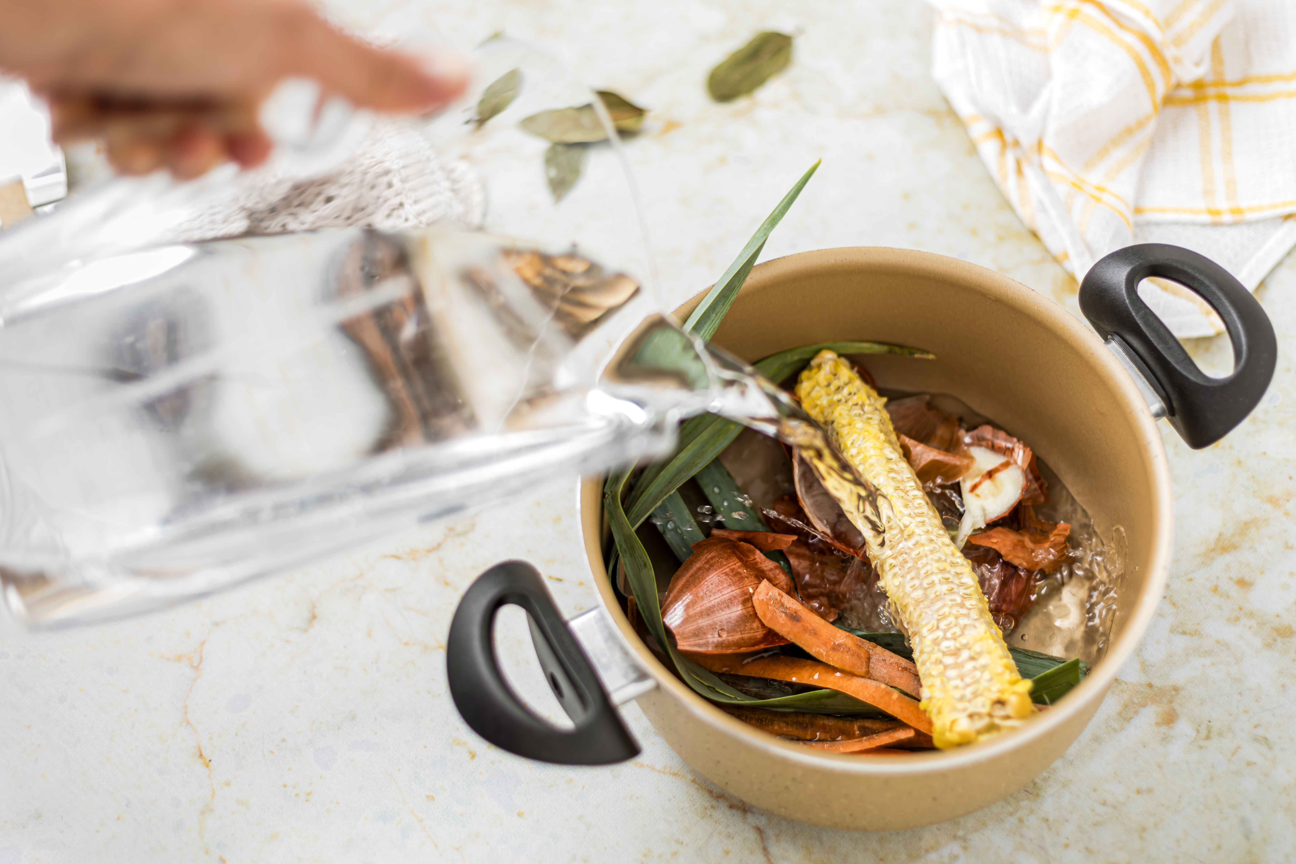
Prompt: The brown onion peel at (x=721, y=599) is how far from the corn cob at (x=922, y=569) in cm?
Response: 7.8 centimeters

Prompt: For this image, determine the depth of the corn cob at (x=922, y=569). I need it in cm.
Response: 41.1 centimeters

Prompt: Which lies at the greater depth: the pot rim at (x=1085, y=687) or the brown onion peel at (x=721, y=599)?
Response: the brown onion peel

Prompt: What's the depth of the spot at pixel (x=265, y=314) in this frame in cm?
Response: 38.2 centimeters

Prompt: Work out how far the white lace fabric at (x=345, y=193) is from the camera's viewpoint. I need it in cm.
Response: 38.3 centimeters

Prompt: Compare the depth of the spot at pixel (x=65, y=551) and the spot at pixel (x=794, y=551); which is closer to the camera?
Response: the spot at pixel (x=65, y=551)

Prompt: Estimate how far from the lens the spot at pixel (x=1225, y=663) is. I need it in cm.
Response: 48.7 centimeters

